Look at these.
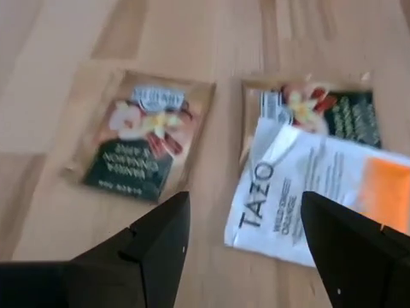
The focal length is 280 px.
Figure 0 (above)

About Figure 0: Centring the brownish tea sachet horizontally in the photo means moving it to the right.
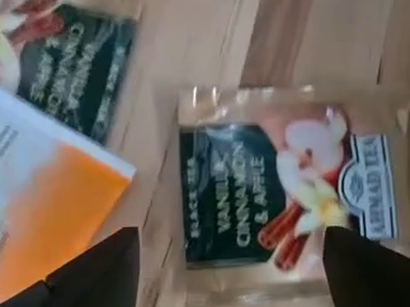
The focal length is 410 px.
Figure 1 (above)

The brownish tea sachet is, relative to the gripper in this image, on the right.
